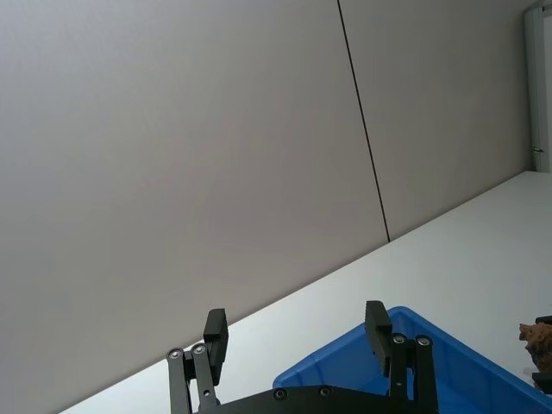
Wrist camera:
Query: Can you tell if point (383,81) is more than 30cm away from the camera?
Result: yes
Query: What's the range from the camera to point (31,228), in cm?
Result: roughly 44.8cm
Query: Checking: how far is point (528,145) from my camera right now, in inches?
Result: roughly 31.1in
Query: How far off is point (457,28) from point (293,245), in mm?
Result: roughly 528mm
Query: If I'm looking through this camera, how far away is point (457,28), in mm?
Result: roughly 657mm
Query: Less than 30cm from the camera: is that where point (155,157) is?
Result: no
